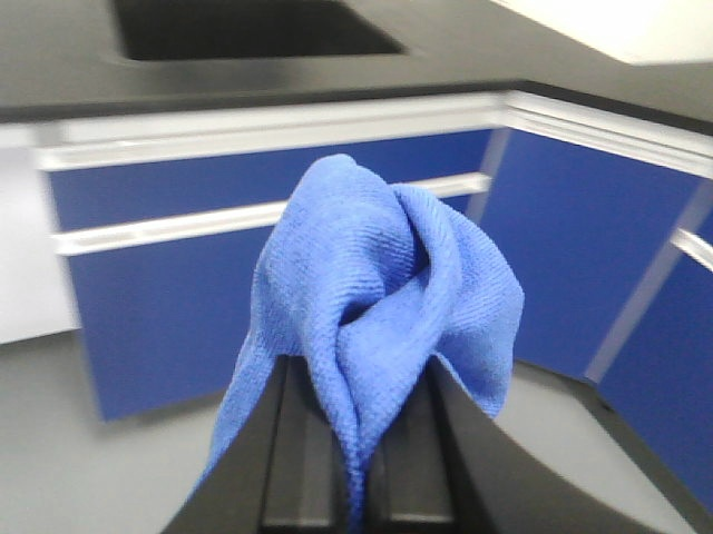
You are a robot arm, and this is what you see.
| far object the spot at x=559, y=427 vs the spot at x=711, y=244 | The spot at x=559, y=427. |
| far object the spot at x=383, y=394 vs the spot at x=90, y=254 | The spot at x=90, y=254. |
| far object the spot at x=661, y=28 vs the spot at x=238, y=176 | The spot at x=661, y=28. |
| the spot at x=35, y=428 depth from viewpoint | 44.1 in. |
